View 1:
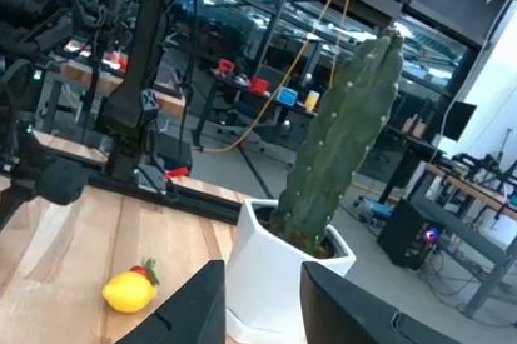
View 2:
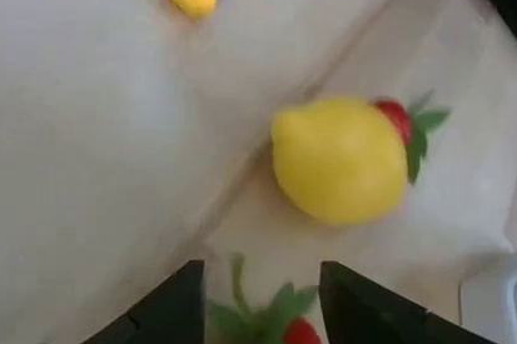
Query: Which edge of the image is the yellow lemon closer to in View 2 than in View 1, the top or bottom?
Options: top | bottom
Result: top
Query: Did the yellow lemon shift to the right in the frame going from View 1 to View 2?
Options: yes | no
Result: yes
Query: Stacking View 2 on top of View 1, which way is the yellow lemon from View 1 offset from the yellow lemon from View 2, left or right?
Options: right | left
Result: left
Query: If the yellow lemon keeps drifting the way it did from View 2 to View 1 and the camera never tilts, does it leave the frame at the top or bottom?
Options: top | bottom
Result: bottom
